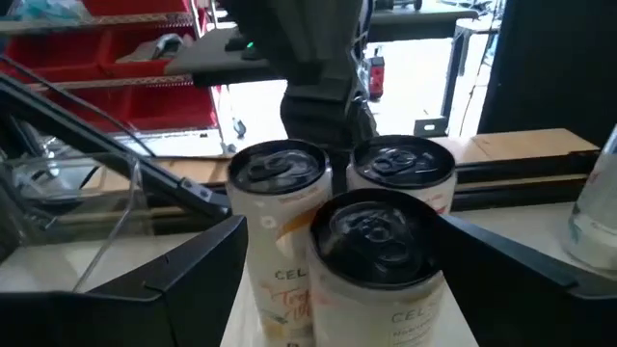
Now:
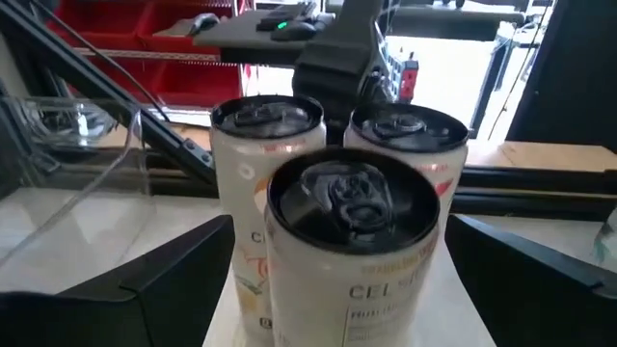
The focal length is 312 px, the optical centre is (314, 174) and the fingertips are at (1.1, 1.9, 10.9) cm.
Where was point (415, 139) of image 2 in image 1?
[411, 174]
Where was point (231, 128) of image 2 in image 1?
[249, 185]
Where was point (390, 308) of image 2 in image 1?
[424, 324]
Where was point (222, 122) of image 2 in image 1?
[237, 179]
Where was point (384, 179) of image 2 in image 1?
[401, 217]
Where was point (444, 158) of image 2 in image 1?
[439, 188]
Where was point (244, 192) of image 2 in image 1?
[267, 239]
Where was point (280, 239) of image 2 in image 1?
[328, 281]
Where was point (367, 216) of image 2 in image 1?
[395, 253]
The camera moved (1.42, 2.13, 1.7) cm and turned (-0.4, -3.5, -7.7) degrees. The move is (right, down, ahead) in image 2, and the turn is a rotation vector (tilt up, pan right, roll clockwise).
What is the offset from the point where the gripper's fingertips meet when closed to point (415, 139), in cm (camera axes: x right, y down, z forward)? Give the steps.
In image 1: (411, 174)
Lens distortion: small
With the camera's turn undone = (411, 174) rotated by (0.4, 3.5, 7.7) degrees = (432, 186)
Shift in y = 186 - 139 = 47 px
Pixels from centre = 186 - 174 = 12 px
Depth = (focal length × move down - pixels from centre × move ahead) / shift = (312 × 2.13 - 12 × 1.7) / 47 = (664.56 - 20.4) / 47 = 644.16 / 47 = 13.7 cm
Right of the camera = (x - centre x) × depth / focal length = (415 - 314) × 13.7 / 312 = 4.4 cm
Down from the camera = (y - centre y) × depth / focal length = (139 - 174) × 13.7 / 312 = -1.5 cm
Offset = (right, down, depth) - fingertips = (4.4, -1.5, 13.7) - (1.1, 1.9, 10.9) = (3.3, -3.4, 2.8) cm
Between the fingers? no
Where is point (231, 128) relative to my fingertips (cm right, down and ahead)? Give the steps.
In image 1: (249, 185)
Lens distortion: small
With the camera's turn undone = (249, 185) rotated by (0.4, 3.5, 7.7) degrees = (268, 175)
Shift in y = 175 - 128 = 47 px
Pixels from centre = 175 - 174 = 1 px
Depth = (focal length × move down - pixels from centre × move ahead) / shift = (312 × 2.13 - 1 × 1.7) / 47 = (664.56 - 1.7) / 47 = 662.86 / 47 = 14.1 cm
Right of the camera = (x - centre x) × depth / focal length = (231 - 314) × 14.1 / 312 = -3.8 cm
Down from the camera = (y - centre y) × depth / focal length = (128 - 174) × 14.1 / 312 = -2.1 cm
Offset = (right, down, depth) - fingertips = (-3.8, -2.1, 14.1) - (1.1, 1.9, 10.9) = (-4.9, -4.0, 3.2) cm
Between the fingers? no
